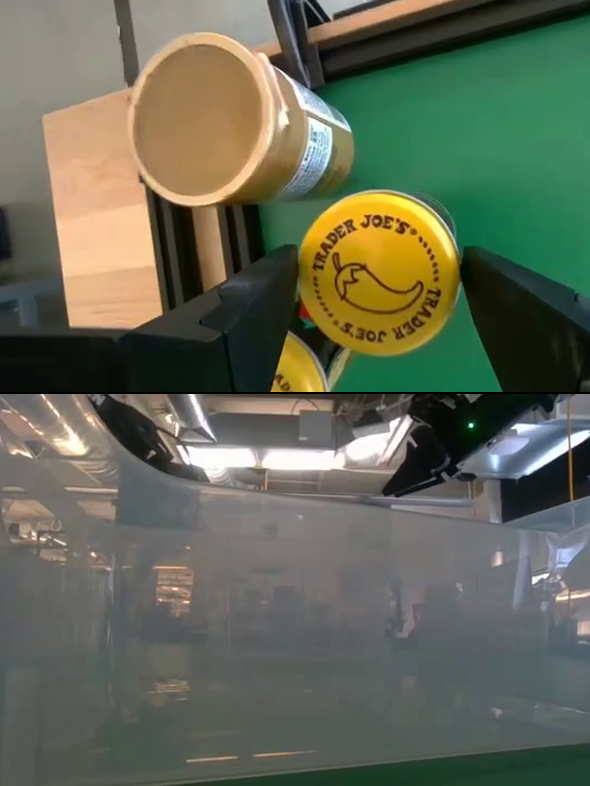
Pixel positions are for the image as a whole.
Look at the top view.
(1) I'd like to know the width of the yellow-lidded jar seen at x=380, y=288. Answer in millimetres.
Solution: Side to side, the width of the yellow-lidded jar seen at x=380, y=288 is about 44 mm.
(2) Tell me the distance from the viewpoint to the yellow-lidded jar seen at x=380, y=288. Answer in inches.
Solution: The distance from the camera to the yellow-lidded jar seen at x=380, y=288 is 3.9 in.
